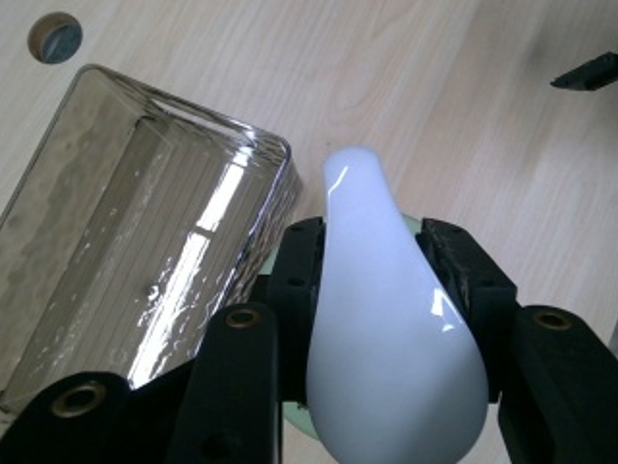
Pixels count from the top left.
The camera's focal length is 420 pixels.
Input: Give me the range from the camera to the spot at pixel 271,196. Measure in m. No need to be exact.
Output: 0.26 metres
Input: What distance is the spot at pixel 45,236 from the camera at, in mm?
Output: 317 millimetres
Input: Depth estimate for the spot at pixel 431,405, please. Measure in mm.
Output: 71 millimetres
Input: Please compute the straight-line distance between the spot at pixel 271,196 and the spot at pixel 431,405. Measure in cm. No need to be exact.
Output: 20 centimetres
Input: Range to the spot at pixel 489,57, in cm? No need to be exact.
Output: 34 centimetres
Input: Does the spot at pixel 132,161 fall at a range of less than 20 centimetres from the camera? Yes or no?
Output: no
